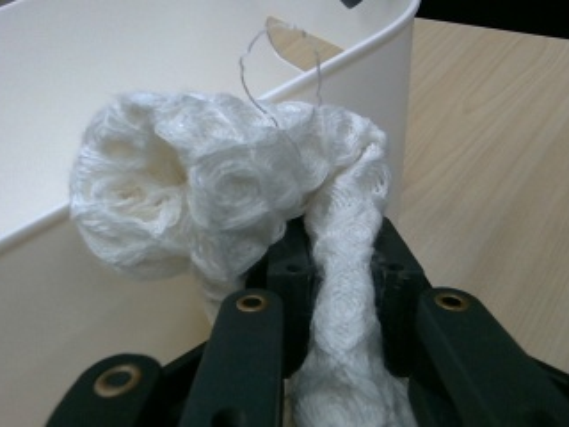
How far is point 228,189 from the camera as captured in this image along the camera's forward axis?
0.259 ft

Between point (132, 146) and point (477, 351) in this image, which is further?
point (132, 146)

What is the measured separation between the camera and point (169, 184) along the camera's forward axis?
0.088m

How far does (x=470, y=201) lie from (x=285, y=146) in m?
0.198

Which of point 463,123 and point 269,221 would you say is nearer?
point 269,221

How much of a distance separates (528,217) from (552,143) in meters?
0.070

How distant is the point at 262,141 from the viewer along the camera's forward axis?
77mm

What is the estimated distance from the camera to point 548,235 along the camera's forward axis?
0.700ft

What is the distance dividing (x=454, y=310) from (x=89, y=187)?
7.7cm

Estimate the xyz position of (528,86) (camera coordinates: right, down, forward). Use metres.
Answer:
(0.192, -0.100, 0.295)

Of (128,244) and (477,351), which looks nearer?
(477,351)

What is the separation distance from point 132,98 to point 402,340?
7.5 cm

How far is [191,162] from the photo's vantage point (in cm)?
7.8

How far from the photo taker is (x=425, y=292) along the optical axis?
0.070 meters

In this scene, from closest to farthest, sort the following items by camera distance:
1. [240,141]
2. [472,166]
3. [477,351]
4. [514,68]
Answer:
[477,351], [240,141], [472,166], [514,68]

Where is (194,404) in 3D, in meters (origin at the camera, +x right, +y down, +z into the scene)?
(-0.011, 0.025, 0.050)

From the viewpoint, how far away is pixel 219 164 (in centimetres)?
7.6

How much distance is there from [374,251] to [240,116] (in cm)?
4.0

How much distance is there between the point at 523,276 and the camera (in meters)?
0.202

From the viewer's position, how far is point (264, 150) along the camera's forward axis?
3.08 inches

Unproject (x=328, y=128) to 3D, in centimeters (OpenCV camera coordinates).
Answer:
(1.0, -1.9, 8.6)

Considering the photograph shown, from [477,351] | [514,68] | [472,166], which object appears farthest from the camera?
[514,68]

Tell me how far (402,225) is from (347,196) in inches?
6.34
